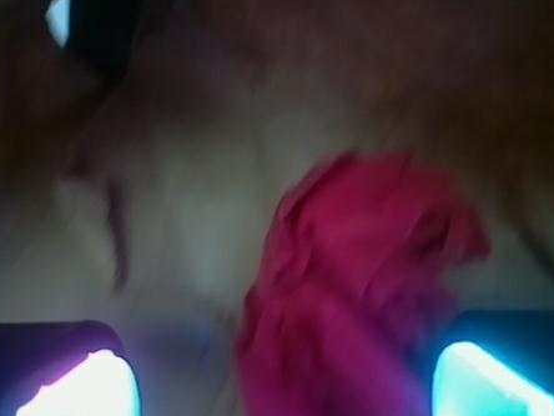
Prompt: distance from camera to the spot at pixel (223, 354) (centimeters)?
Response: About 11 cm from the camera.

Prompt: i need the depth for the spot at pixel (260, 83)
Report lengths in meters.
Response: The spot at pixel (260, 83) sits about 0.11 m away.

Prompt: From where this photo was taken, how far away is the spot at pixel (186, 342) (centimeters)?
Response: Depth: 10 cm.

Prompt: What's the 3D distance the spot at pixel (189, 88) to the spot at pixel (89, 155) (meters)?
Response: Just about 0.03 m.

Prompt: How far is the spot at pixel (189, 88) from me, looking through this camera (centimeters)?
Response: It's 11 cm away.

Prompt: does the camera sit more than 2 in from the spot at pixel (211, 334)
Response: yes

